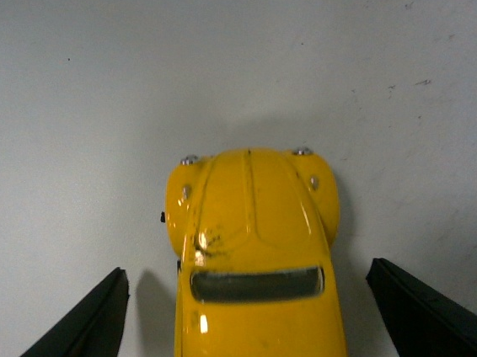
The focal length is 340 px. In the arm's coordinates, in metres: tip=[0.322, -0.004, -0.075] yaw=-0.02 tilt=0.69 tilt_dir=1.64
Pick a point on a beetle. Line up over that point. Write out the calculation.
Beetle: at (254, 269)
Where the gripper would land: (233, 272)
Gap right in the picture ≈ 0.004 m
Gap up in the picture ≈ 0.002 m
Picture right, in the arm's axes = (cos(yaw), sin(yaw)) = (cos(-0.02), sin(-0.02)) = (1.000, -0.020)
Picture up, in the arm's axes = (-sin(yaw), cos(yaw)) = (0.020, 1.000)
Move = gap right · picture right + gap up · picture up = 0.004 · (1.000, -0.020) + 0.002 · (0.020, 1.000) = (0.004, 0.002) m
Goal = tip + move = (0.322, -0.004) + (0.004, 0.002) = (0.326, -0.002) m
Distance to move = √(0.004² + 0.002²) = 0.004 m
Already lined up (within 0.02 m)? 0.004 < 0.02, so yes
